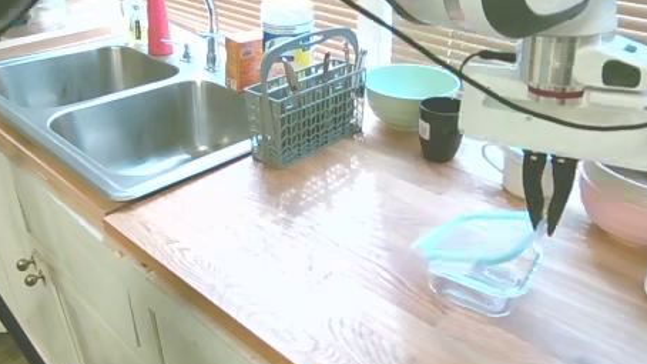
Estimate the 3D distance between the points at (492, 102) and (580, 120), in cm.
8.8
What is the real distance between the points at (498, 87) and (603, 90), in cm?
10.1
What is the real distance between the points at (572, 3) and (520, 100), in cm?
13.7
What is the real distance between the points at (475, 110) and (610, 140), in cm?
13.4
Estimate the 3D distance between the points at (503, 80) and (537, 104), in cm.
4.1
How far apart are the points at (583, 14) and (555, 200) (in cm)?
19.5
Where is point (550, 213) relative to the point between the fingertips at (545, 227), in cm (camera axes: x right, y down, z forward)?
-0.3, -1.7, -2.3
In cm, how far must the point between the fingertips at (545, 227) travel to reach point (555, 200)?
4.4
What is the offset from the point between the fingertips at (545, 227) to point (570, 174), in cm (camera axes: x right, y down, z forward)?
0.5, -5.7, -5.3
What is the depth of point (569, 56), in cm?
49.1
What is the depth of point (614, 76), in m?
0.483
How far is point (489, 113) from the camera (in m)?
0.584
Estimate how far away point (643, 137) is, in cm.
50.1
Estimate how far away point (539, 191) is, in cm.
59.1
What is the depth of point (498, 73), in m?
0.563
